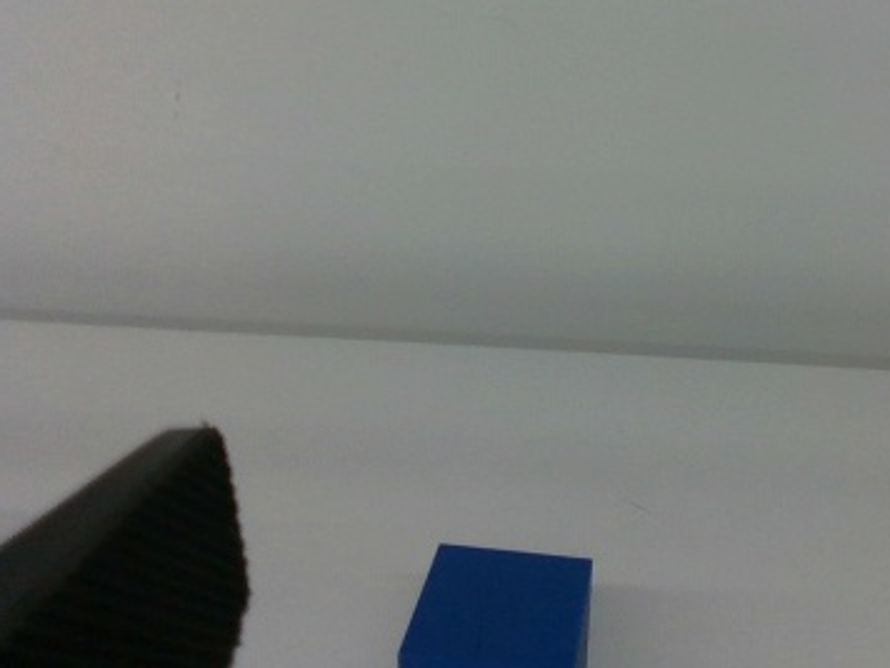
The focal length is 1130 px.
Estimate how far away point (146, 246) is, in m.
0.642
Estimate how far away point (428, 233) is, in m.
0.638
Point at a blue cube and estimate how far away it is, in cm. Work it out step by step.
Position in the image: (503, 601)
Edge pixels: (419, 605), (589, 615)
Span in the image = sqrt((589 - 419)**2 + (615 - 605)**2) = 170 px
Real span ~ 5.6 cm
Distance from the camera = focal length * real span / span in the image = 1130 * 5.6 / 170 = 37.2 cm
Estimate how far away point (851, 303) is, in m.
0.653
